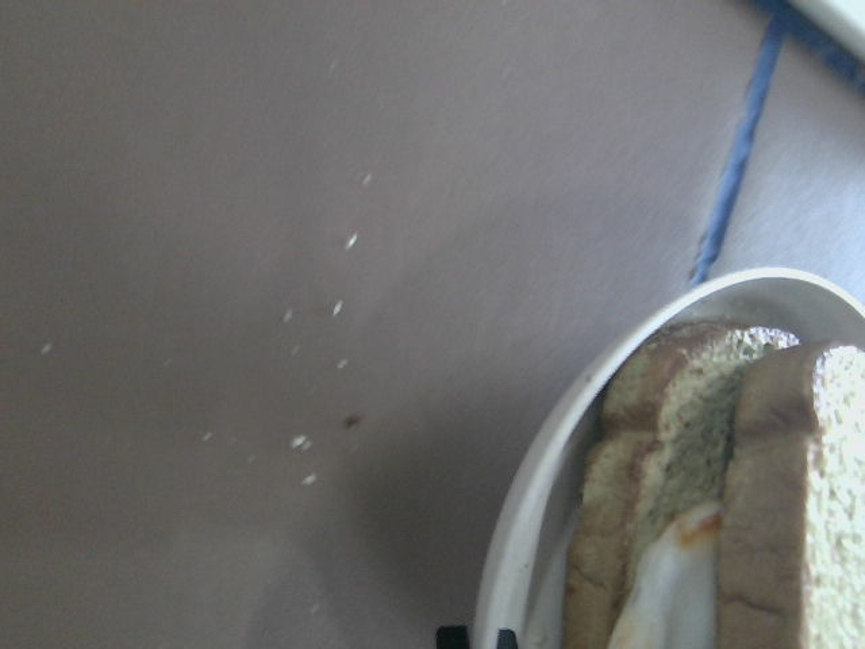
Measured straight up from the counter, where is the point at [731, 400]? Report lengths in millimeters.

59

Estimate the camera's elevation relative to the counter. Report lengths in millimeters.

181

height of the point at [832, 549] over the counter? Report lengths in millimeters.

89

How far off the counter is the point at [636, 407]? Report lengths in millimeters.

53

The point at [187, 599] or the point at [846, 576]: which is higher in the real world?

point at [846, 576]

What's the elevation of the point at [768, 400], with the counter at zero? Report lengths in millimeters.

73

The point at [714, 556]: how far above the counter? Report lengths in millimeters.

71

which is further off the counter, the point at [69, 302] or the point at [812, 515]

point at [812, 515]

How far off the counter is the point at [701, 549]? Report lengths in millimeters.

69

